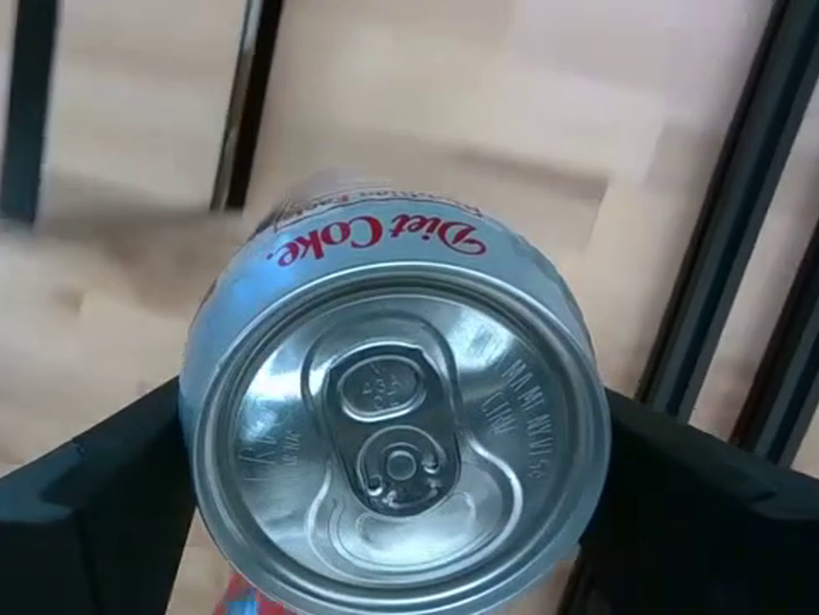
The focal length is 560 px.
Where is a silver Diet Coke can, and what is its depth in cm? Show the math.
Pixel: (393, 402)
Edge pixels: (181, 398), (604, 398)
Apparent span = 604 - 181 = 423 px
Real span ~ 6.1 cm
Depth = focal length * real span / apparent span = 560 * 6.1 / 423 = 8.1 cm
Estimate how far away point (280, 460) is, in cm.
8.1
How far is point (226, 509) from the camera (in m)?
0.08
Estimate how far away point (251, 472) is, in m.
0.08
